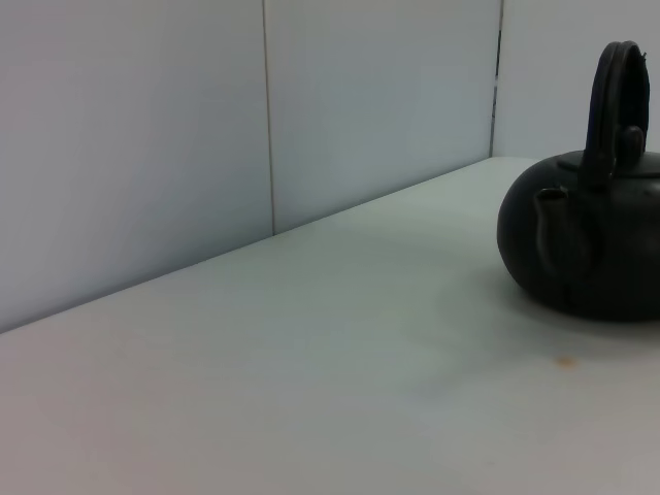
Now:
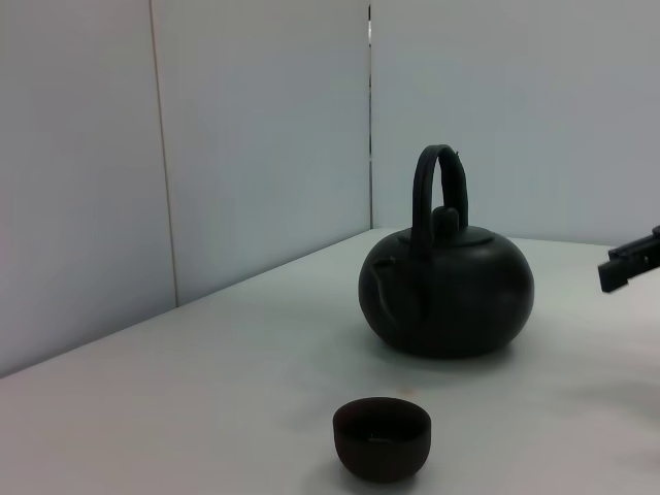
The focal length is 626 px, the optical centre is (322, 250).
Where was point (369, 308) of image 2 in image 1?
[510, 252]
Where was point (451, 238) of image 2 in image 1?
[630, 167]
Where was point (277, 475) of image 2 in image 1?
[407, 464]
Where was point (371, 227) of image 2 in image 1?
[491, 155]
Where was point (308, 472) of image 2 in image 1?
[447, 464]
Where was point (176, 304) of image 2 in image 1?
[273, 232]
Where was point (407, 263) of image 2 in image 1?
[575, 196]
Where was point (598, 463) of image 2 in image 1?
out of view
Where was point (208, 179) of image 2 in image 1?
[314, 90]
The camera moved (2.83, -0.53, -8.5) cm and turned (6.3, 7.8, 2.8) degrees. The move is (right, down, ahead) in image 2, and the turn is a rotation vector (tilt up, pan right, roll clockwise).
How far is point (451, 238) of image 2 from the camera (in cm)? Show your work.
Same point in image 1: (630, 167)
Lens distortion: small
Corrected for the turn = (630, 167) rotated by (-6.3, -7.8, -2.8) degrees = (525, 227)
Parallax in x = 525 - 451 = 74 px
Pixels from centre = 525 - 322 = 203 px
Depth = (focal length * move right - pixels from centre * move ahead) / parallax = (626 * 2.83 - 203 * (-8.5)) / 74 = (1771.58 - (-1725.5)) / 74 = 3497.08 / 74 = 47.3 cm
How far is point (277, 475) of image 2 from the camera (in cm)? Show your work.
Same point in image 1: (407, 464)
Lens distortion: small
Corrected for the turn = (407, 464) rotated by (-6.3, -7.8, -2.8) degrees = (335, 539)
Parallax in y = 539 - 475 = 64 px
Pixels from centre = 539 - 250 = 289 px
Depth = (focal length * move down - pixels from centre * move ahead) / parallax = (626 * (-0.53) - 289 * (-8.5)) / 64 = (-331.78 - (-2456.5)) / 64 = 2124.72 / 64 = 33.2 cm
